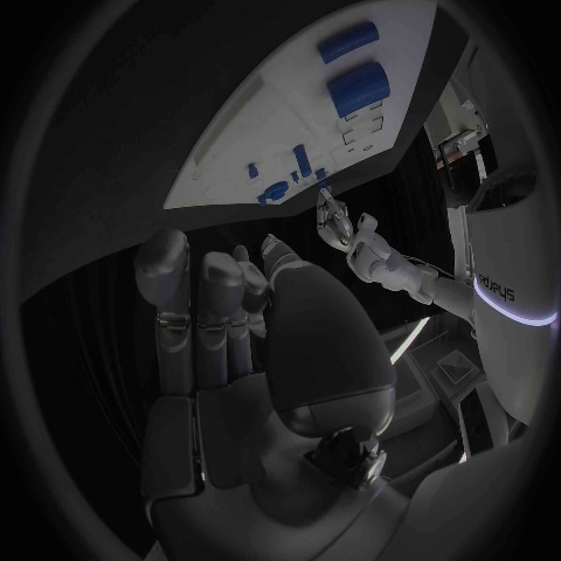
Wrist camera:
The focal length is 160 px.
Checking: how far is the spot at pixel <208, 210> from the spot at pixel <316, 181> in metres?
0.312

I need to know: is the spot at pixel <317, 123> over 0.098 meters from the camera?
yep

Tell me the distance from the camera to the spot at pixel <390, 187>. [metres]
1.146

Would you say the spot at pixel <292, 151> sits under 0.1 meters away from the camera?
nope

what depth is the spot at pixel <316, 181> at
[metres]
0.429

